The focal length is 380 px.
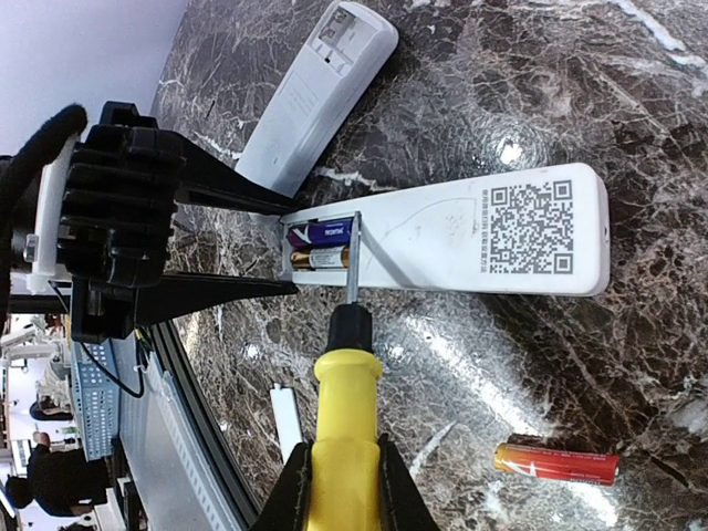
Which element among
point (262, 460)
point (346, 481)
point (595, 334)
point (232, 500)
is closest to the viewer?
point (346, 481)

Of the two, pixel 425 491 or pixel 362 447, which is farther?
pixel 425 491

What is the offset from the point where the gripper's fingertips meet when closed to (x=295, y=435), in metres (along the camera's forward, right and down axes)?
(0.112, -0.028, 0.047)

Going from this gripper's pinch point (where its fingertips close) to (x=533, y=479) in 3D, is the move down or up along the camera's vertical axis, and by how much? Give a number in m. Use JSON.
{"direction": "down", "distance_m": 0.024}

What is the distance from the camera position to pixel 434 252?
0.120m

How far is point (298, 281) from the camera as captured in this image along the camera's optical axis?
0.177 meters

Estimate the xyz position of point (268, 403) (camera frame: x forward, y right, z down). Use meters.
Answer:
(0.230, -0.048, 0.088)

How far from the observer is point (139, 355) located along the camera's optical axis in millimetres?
472

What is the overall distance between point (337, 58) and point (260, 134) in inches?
2.65

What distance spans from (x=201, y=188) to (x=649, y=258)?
162mm

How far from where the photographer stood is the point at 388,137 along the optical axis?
0.164 metres

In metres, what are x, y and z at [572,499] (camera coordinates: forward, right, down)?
(0.097, 0.079, 0.080)

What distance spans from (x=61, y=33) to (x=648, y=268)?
0.704 m

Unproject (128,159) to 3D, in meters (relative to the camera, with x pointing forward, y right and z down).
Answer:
(0.068, -0.044, -0.022)

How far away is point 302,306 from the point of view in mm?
206

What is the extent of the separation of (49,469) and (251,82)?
2.662 metres

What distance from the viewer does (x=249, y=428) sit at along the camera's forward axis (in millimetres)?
249

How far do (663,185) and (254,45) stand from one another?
293 mm

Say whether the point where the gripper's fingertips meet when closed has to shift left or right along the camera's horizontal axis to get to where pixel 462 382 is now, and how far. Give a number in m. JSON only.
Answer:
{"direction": "right", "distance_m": 0.045}

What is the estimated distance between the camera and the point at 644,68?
8.4 cm

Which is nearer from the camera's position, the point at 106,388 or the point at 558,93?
the point at 558,93

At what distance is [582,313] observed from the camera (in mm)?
103

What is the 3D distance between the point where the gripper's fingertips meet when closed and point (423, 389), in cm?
6.2

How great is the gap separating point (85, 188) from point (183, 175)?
0.076m

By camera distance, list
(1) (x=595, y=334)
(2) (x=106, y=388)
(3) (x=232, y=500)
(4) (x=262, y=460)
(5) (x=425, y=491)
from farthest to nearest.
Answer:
(2) (x=106, y=388) → (3) (x=232, y=500) → (4) (x=262, y=460) → (5) (x=425, y=491) → (1) (x=595, y=334)

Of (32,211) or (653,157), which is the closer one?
(653,157)

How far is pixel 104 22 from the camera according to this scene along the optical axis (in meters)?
0.420
